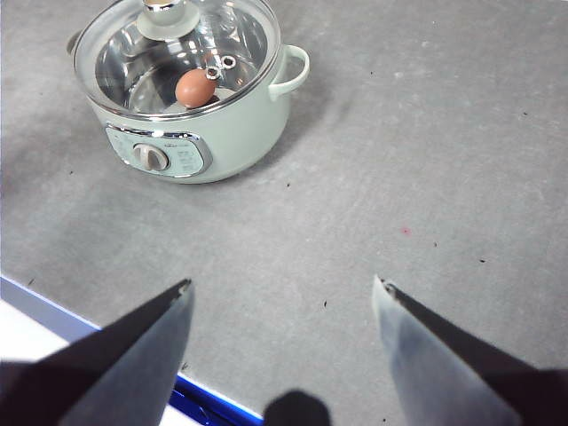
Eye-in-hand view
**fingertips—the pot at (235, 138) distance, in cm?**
34.2 centimeters

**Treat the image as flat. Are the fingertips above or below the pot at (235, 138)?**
below

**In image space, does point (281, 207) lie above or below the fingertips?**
above

